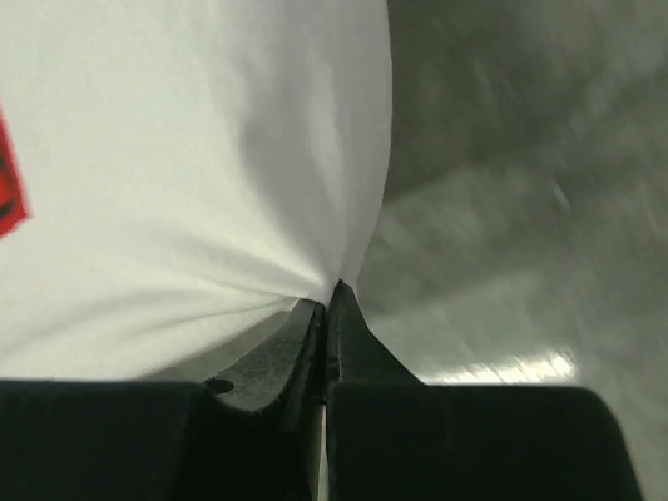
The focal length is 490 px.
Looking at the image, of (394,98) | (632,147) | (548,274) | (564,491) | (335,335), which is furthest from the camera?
(394,98)

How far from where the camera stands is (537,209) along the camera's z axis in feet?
0.712

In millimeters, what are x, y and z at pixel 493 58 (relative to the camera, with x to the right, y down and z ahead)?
(72, -87, 218)

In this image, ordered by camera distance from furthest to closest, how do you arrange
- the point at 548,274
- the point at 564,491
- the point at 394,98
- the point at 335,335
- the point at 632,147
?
the point at 394,98
the point at 548,274
the point at 632,147
the point at 335,335
the point at 564,491

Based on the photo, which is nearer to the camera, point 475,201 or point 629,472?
point 629,472

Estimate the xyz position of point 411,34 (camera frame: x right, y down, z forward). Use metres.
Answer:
(0.038, -0.107, 0.238)

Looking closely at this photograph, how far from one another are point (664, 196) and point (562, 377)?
9.0 cm

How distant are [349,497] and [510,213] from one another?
212 millimetres

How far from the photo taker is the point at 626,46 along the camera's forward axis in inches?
7.41

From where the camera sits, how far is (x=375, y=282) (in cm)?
27.1

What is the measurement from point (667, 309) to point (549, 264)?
0.158ft

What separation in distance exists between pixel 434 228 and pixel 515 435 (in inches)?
8.64

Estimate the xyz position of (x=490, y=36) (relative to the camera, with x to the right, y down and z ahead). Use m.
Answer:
(0.071, -0.097, 0.217)

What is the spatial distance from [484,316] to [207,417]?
21.8cm

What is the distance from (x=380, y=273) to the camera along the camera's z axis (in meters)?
0.268

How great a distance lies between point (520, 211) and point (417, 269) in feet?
0.198

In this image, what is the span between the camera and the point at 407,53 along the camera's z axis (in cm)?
24.0

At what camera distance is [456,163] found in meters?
0.235

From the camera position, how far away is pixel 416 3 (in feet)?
0.767

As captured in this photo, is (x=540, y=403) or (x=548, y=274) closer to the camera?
(x=540, y=403)

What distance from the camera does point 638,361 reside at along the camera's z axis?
0.203 metres

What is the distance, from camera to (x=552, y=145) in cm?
20.9

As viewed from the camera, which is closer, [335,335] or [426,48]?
[335,335]
